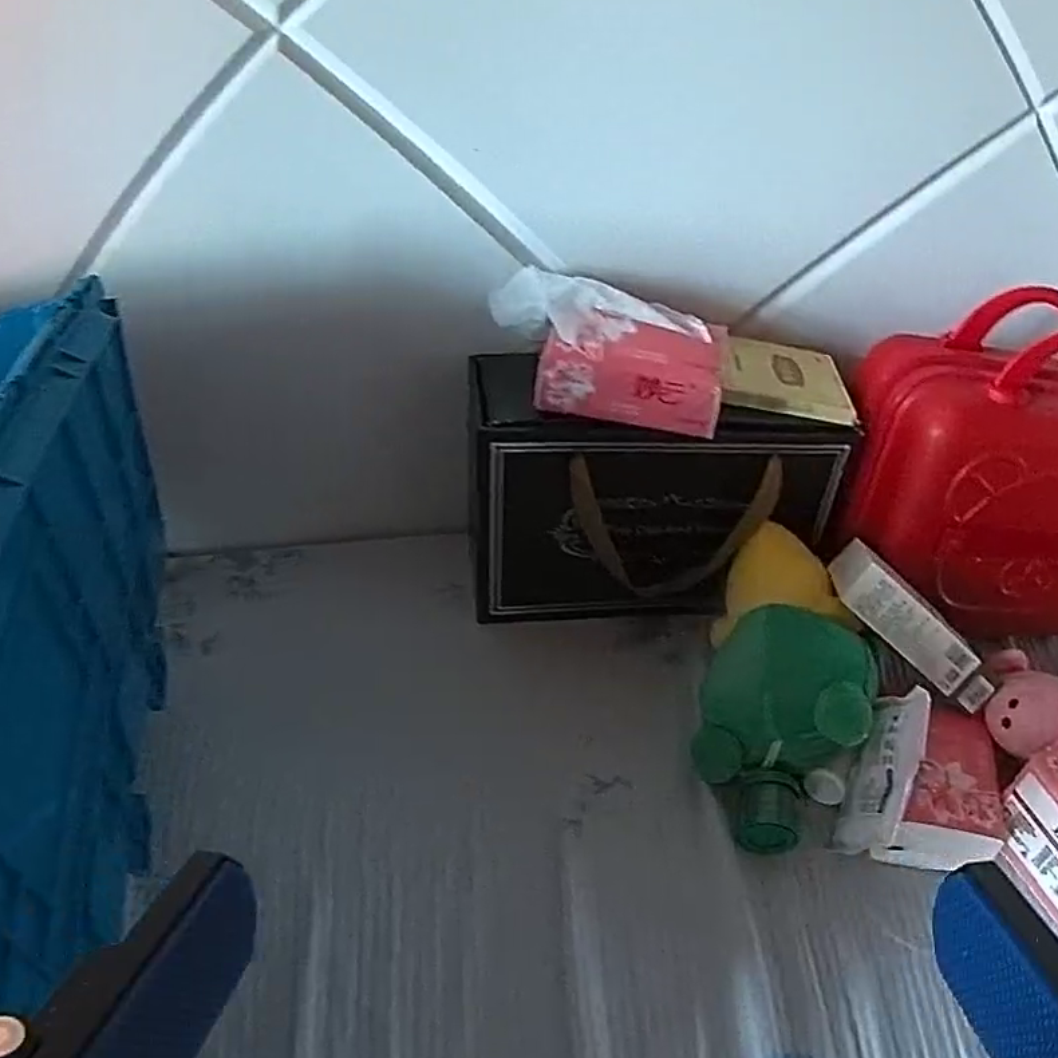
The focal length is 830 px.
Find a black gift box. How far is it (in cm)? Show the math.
Location: (643, 512)
Edge pixels: (469, 489), (844, 480)
Span in the image = √((844 − 469)² + (489 − 480)²) = 375 px
True span ≈ 27.9 cm
Depth = focal length × true span / span in the image = 830 × 27.9 / 375 = 61.8 cm
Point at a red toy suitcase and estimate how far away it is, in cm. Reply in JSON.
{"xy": [1018, 492], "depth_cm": 55.3}
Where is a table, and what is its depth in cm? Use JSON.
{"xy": [522, 994], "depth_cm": 44.7}
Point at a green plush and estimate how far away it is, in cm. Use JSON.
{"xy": [784, 693], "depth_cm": 52.1}
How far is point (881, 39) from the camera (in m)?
0.477
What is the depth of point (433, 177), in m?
0.514
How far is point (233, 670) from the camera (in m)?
0.597
